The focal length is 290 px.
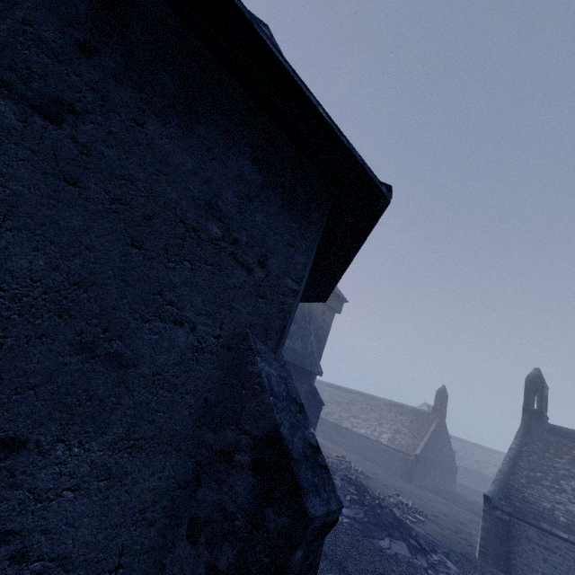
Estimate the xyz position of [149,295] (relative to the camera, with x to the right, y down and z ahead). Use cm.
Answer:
(-110, 6, 229)

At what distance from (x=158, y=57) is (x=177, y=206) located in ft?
4.04

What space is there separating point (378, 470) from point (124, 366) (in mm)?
40958

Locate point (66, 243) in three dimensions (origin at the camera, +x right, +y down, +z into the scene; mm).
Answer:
(-1509, -304, 1967)

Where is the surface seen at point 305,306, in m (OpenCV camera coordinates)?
(1.84, 1.93, 28.73)

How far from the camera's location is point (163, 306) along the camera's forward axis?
2359 millimetres

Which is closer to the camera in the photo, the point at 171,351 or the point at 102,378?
the point at 102,378

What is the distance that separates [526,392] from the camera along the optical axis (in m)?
22.7

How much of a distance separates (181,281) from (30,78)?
163 centimetres

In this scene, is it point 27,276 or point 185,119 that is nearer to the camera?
point 27,276

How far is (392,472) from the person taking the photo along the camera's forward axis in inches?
1415

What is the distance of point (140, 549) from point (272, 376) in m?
1.60

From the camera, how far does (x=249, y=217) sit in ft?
9.62

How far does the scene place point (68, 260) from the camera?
6.46ft

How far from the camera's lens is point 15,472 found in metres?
1.77

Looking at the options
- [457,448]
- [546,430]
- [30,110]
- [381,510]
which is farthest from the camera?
[457,448]

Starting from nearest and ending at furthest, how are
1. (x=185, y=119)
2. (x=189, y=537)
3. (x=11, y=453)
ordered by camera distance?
(x=11, y=453) < (x=189, y=537) < (x=185, y=119)

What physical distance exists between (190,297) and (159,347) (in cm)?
47

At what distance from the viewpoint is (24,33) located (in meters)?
1.86

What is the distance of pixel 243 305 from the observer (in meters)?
2.86

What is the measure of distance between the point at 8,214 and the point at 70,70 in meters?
1.11

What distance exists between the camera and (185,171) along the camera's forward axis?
2.52 metres

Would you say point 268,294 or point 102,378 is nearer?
point 102,378
